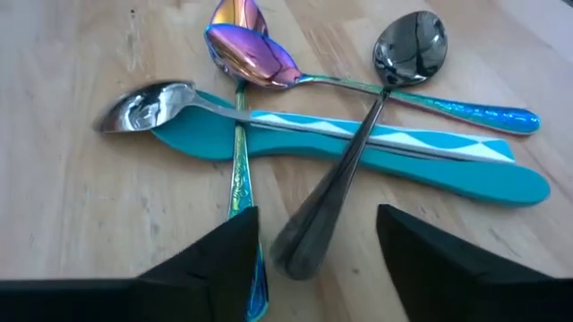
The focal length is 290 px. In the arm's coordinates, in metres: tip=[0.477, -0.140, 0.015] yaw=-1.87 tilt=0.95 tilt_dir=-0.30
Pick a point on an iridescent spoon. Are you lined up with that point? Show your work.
Iridescent spoon: at (255, 58)
Where the gripper would land if lowered vertically: (315, 214)
Gap right in the image ≈ -0.027 m
Gap up in the image ≈ 0.078 m
Image right, in the arm's axes = (cos(yaw), sin(yaw)) = (cos(-1.87), sin(-1.87)) = (-0.295, -0.956)
Image up, in the arm's axes = (-sin(yaw), cos(yaw)) = (0.956, -0.295)
Move = gap right · image right + gap up · image up = -0.027 · (-0.295, -0.956) + 0.078 · (0.956, -0.295) = (0.083, 0.003) m
New position = tip + move = (0.477, -0.140) + (0.083, 0.003) = (0.560, -0.137) m
Distance to move = √(0.083² + 0.003²) = 0.083 m
Lined up (within 0.02 m)? 0.083 ≥ 0.02, so no
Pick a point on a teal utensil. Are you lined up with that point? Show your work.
Teal utensil: at (504, 183)
Where the gripper would land if lowered vertically: (315, 214)
Gap right in the image ≈ 0.077 m
Gap up in the image ≈ 0.013 m
Image right, in the arm's axes = (cos(yaw), sin(yaw)) = (cos(-1.87), sin(-1.87)) = (-0.295, -0.956)
Image up, in the arm's axes = (-sin(yaw), cos(yaw)) = (0.956, -0.295)
Move = gap right · image right + gap up · image up = 0.077 · (-0.295, -0.956) + 0.013 · (0.956, -0.295) = (-0.010, -0.077) m
New position = tip + move = (0.477, -0.140) + (-0.010, -0.077) = (0.467, -0.217) m
Distance to move = √((-0.010)² + (-0.077)²) = 0.078 m
Lined up (within 0.02 m)? 0.078 ≥ 0.02, so no
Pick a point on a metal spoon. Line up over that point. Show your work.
Metal spoon: at (413, 35)
Where the gripper would land if lowered vertically: (315, 214)
Gap right in the image ≈ 0.055 m
Gap up in the image ≈ 0.096 m
Image right, in the arm's axes = (cos(yaw), sin(yaw)) = (cos(-1.87), sin(-1.87)) = (-0.295, -0.956)
Image up, in the arm's axes = (-sin(yaw), cos(yaw)) = (0.956, -0.295)
Move = gap right · image right + gap up · image up = 0.055 · (-0.295, -0.956) + 0.096 · (0.956, -0.295) = (0.076, -0.081) m
New position = tip + move = (0.477, -0.140) + (0.076, -0.081) = (0.553, -0.221) m
Distance to move = √(0.076² + (-0.081)²) = 0.111 m
Already lined up (within 0.02 m)? 0.111 ≥ 0.02, so no
